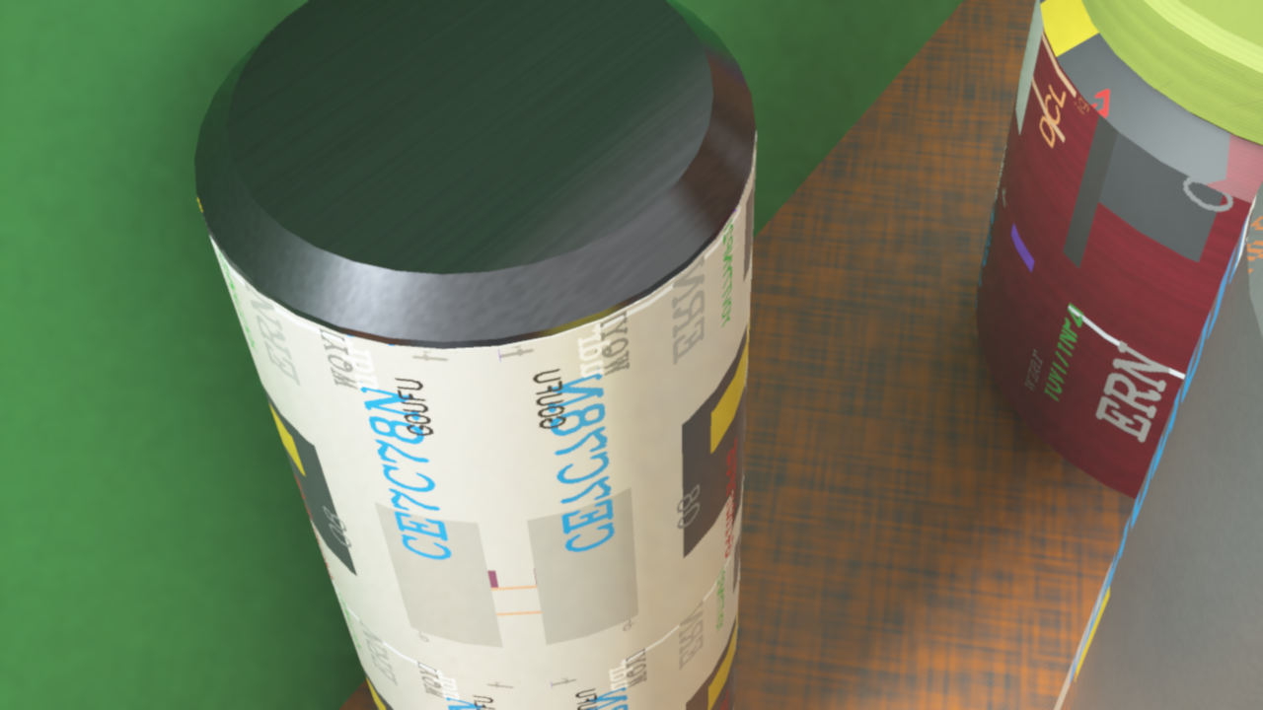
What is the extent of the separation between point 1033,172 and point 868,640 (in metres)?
0.081

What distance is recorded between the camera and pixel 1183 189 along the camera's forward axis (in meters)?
0.215

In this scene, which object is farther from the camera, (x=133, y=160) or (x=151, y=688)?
(x=151, y=688)

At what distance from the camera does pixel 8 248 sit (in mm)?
149

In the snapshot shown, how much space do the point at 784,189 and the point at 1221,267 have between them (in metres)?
0.112

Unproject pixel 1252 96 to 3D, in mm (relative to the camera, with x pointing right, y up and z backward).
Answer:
(81, 34, -202)

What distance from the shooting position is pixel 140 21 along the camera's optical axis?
0.151 meters

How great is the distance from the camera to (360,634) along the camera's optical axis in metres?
0.189

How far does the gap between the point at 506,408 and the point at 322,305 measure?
0.73 inches

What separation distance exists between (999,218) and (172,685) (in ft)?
0.509

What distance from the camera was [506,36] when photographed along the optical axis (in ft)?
0.489

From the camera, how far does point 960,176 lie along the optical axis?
32.4 cm

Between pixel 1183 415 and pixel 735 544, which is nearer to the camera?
pixel 1183 415

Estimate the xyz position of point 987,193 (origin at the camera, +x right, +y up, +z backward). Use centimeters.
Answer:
(7.3, 3.3, -32.0)

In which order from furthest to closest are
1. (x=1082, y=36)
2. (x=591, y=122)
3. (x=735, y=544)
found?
(x=1082, y=36) > (x=735, y=544) > (x=591, y=122)

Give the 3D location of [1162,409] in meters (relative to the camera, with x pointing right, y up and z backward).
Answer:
(0.084, -0.009, -0.246)

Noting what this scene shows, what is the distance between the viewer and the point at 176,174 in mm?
164

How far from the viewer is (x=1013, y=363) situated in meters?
0.272

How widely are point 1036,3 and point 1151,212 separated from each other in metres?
0.043

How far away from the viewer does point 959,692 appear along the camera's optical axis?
0.250m

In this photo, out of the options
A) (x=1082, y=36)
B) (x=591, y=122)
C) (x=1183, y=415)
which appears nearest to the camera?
(x=591, y=122)

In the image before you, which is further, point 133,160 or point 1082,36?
point 1082,36

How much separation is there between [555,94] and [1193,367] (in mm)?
75
